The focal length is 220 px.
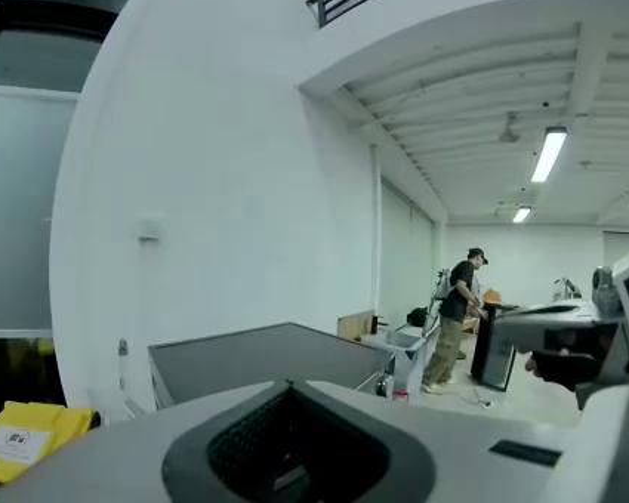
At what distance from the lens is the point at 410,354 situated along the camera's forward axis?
1492 mm

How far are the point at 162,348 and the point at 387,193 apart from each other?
288.2 centimetres

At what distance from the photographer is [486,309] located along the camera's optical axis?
94.03 inches

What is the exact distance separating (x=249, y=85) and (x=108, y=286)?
1.21 metres

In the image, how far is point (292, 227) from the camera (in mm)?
1287

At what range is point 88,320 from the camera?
1.634 feet

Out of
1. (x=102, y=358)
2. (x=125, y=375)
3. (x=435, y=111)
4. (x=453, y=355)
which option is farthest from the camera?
(x=453, y=355)

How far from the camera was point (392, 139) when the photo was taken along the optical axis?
235.9 centimetres

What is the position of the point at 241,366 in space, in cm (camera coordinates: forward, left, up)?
(49.1, 17.6, -28.6)

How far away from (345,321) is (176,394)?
59.45 inches

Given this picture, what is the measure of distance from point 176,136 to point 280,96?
0.76 m

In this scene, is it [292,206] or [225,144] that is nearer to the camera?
[225,144]

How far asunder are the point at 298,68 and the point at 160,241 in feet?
4.83

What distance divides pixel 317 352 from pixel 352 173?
1.62m

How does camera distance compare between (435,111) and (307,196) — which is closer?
(307,196)

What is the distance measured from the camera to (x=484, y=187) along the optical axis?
11.005 feet

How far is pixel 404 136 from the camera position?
7.601 feet

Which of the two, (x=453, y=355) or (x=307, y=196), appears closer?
(x=307, y=196)

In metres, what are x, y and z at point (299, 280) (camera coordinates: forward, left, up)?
(1.329, 0.088, -0.174)

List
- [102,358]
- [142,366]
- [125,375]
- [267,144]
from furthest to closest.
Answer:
[267,144], [142,366], [102,358], [125,375]

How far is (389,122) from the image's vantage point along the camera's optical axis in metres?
2.07

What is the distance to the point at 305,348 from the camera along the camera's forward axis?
64.6 cm

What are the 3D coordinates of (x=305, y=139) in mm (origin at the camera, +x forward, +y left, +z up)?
(1410, 46, 740)
